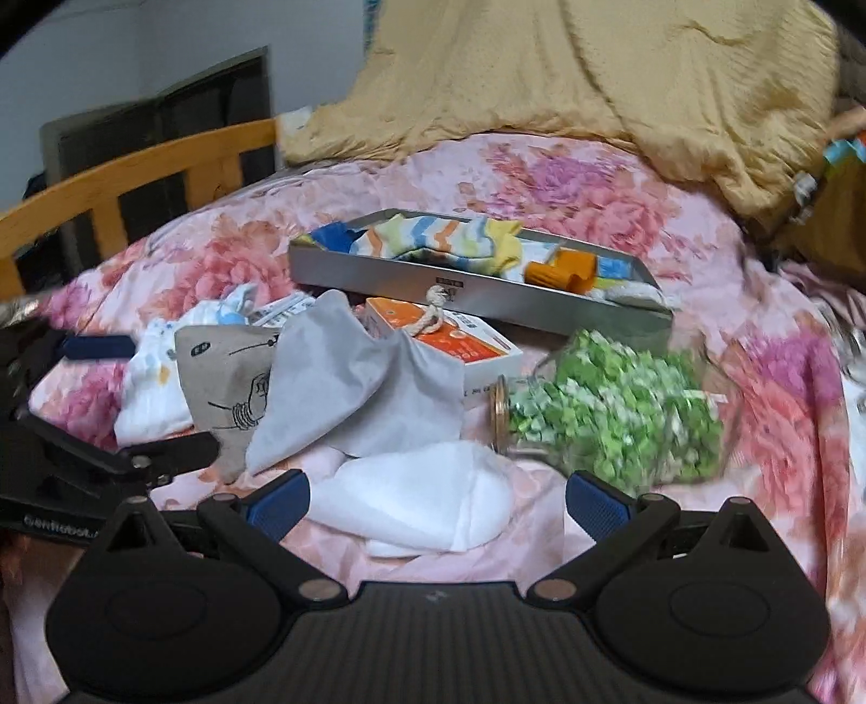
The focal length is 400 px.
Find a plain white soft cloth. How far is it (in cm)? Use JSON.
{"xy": [422, 499], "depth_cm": 20.3}
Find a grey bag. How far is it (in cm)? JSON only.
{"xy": [352, 390], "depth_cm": 22.9}
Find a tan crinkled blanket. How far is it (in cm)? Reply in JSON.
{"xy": [596, 71], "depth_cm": 59.4}
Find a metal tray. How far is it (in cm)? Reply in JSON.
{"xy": [487, 295], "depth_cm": 30.6}
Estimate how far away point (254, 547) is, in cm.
6.6
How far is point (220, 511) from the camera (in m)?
0.078
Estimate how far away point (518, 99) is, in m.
0.621
